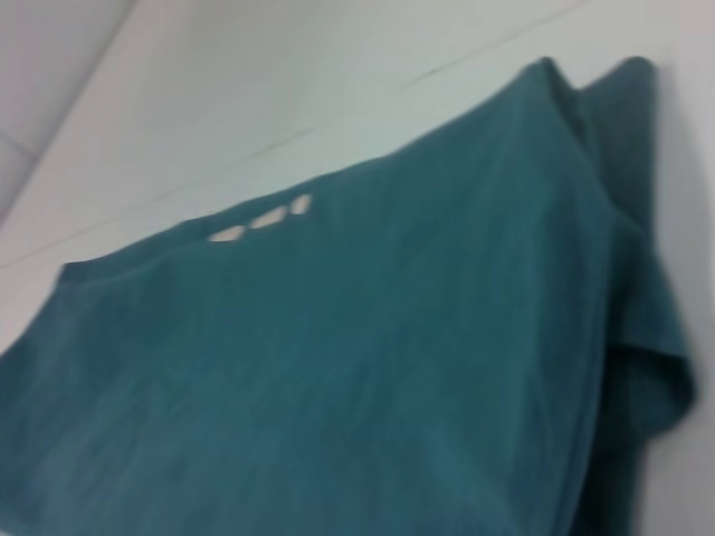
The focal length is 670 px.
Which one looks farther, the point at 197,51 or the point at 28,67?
the point at 28,67

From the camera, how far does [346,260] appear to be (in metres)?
0.37

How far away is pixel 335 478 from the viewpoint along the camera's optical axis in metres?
0.29

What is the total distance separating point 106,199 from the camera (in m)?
0.72

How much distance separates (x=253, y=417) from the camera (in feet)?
1.14

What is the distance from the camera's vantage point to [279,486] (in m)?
0.31

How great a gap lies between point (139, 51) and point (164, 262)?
0.60m

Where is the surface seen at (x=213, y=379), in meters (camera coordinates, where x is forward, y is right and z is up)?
(0.390, -0.086, -0.062)

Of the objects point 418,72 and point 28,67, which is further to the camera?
point 28,67

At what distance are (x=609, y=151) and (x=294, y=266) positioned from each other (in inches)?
7.42

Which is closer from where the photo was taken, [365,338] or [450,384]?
[450,384]

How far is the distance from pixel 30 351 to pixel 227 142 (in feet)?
0.80

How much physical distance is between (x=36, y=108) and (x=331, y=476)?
92.2cm

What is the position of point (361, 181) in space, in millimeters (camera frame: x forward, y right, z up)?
(408, -1, 54)

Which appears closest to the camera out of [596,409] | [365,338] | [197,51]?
[596,409]

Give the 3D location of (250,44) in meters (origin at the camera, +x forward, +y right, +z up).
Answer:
(0.707, -0.117, 0.236)

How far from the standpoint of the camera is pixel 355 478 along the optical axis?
0.28 m

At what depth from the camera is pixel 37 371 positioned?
0.54 meters

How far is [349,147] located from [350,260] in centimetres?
11.7

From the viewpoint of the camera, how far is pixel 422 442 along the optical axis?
0.884ft

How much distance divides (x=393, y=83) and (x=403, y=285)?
0.639ft

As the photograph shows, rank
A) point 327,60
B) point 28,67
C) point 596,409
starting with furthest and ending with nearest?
point 28,67
point 327,60
point 596,409

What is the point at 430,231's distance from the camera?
0.34 m
